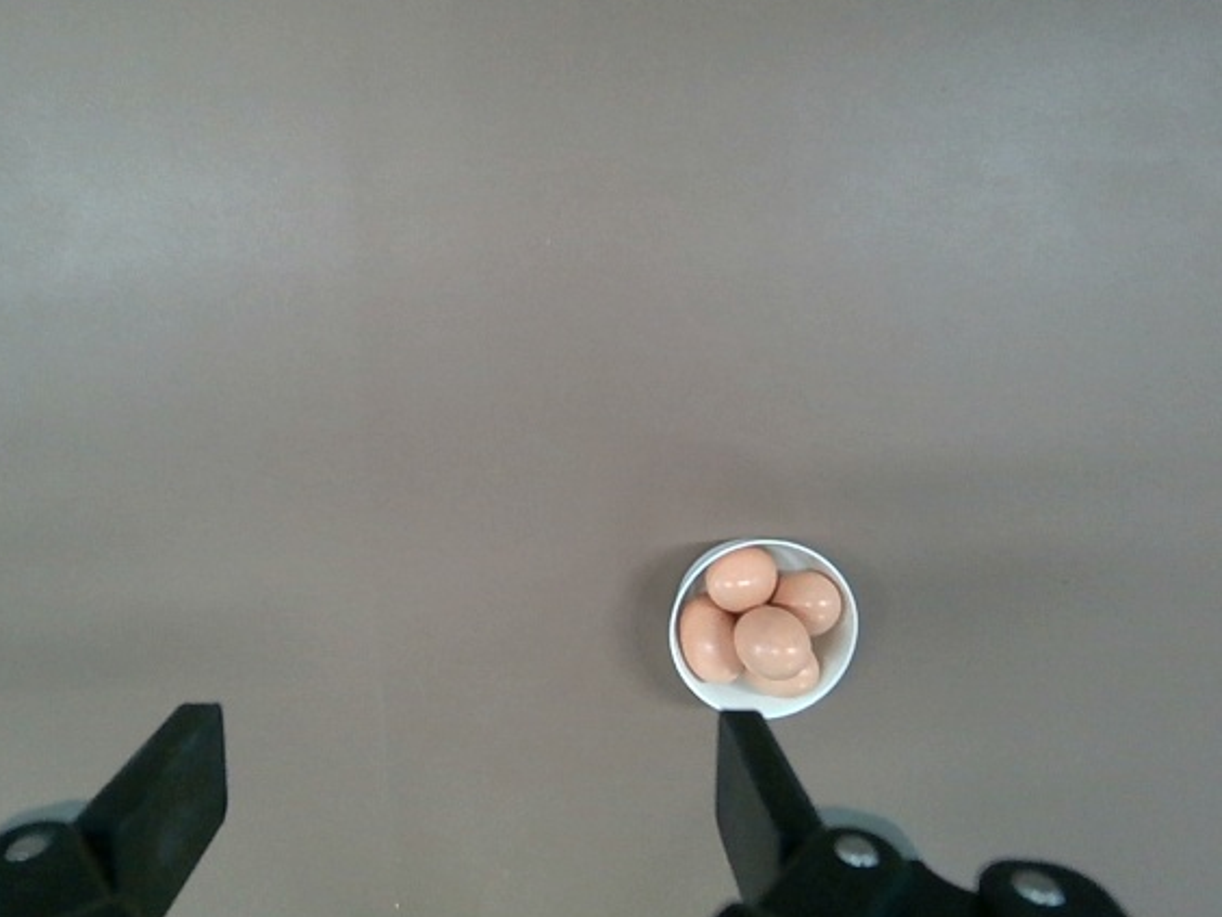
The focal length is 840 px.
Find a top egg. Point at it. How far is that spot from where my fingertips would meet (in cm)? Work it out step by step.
Where the fingertips would meet: pixel (478, 727), depth ≈ 16.4 cm
Top egg: pixel (742, 579), depth ≈ 51.6 cm
Ahead = object depth - fingertip depth = 51.6 - 16.4 = 35.2 cm
Right of the fingertips ≈ 13.9 cm
Down from the fingertips ≈ 3.8 cm
Straight-line distance = √(ahead² + right² + down²) = √(35.2² + 13.9² + 3.8²) = 38.0 cm
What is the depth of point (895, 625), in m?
0.565
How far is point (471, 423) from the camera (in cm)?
55.1
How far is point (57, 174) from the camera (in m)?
0.532
